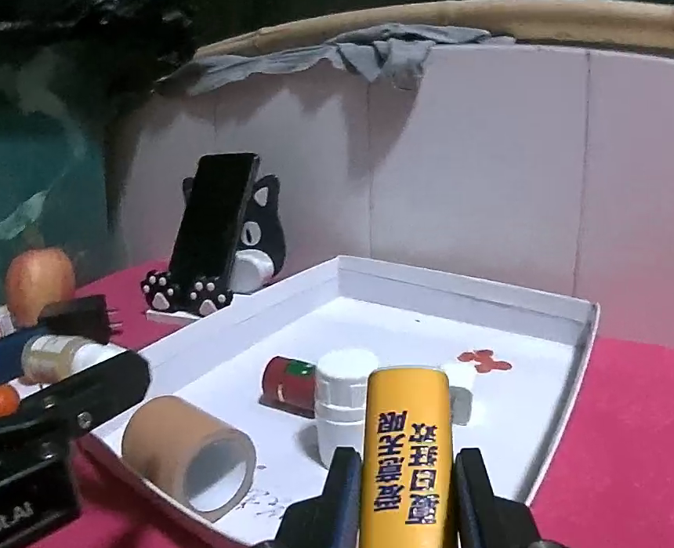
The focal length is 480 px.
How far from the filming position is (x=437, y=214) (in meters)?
0.431

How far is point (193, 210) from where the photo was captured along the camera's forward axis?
1.556 ft

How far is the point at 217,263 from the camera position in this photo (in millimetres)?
444

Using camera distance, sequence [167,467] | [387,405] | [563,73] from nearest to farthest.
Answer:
[387,405], [167,467], [563,73]

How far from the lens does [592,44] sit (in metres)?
0.351

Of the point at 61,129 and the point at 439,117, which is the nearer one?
the point at 439,117

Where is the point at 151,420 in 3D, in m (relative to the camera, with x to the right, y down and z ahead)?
(-0.090, 0.067, 0.212)

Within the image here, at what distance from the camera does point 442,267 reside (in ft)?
1.448

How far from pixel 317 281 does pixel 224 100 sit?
242 mm

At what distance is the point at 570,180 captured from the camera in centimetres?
36.3

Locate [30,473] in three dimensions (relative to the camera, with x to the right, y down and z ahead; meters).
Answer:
(-0.072, 0.041, 0.087)

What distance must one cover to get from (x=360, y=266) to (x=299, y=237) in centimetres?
8.4

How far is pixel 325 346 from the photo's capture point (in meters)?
0.385

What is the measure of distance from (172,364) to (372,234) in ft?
0.762

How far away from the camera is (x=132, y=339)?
41.5cm

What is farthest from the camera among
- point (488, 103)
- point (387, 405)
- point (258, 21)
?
point (258, 21)

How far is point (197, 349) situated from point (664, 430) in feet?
1.068

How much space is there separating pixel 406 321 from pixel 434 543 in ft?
1.086

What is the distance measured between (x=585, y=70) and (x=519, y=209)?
135 mm

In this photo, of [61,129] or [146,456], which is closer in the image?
[146,456]

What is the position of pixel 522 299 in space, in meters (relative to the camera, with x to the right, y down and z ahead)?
(0.153, 0.020, 0.381)

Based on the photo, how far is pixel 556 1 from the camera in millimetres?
355

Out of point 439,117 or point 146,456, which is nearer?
point 146,456
